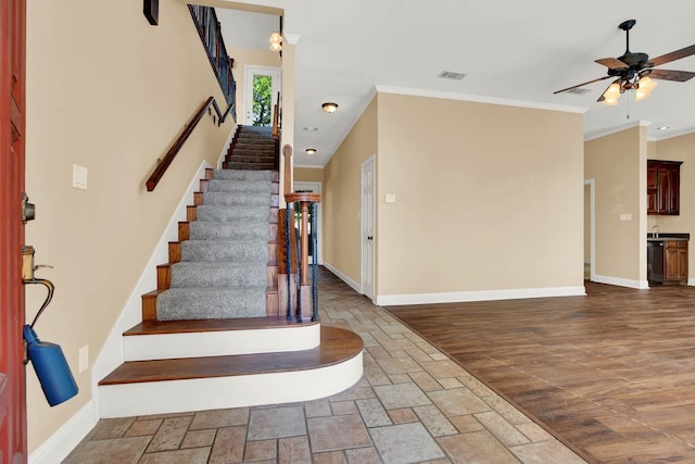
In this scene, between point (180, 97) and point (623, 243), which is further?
point (623, 243)

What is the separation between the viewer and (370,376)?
2279mm

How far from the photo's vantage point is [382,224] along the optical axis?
4.55 m

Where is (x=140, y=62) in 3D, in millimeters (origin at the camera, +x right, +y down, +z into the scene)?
(-1512, -1238, 2371)

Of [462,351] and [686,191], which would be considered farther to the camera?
[686,191]

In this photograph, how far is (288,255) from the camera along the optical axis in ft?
8.03

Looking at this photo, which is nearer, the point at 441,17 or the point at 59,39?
the point at 59,39

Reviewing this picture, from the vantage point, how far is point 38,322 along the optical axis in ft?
4.44

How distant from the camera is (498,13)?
3043mm

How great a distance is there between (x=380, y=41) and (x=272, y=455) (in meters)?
3.77

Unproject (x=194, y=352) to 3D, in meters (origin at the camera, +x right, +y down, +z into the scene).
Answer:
(-0.99, 0.78, 2.10)

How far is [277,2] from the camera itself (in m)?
2.95

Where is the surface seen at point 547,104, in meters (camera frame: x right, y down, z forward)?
(3.16, -2.00, 5.11)

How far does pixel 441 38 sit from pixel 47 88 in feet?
11.2

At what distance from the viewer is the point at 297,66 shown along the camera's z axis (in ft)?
13.3

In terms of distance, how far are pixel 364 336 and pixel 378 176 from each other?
2.30m

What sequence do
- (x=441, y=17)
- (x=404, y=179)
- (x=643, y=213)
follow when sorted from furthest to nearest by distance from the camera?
(x=643, y=213) > (x=404, y=179) > (x=441, y=17)

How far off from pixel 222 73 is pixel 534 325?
5.88 meters

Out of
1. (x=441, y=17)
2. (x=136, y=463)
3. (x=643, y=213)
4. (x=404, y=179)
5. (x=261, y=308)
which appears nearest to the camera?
(x=136, y=463)

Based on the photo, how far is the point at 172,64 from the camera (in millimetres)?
3002

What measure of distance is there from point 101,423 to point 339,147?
6529mm

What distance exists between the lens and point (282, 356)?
211 centimetres

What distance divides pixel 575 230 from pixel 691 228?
10.8 feet
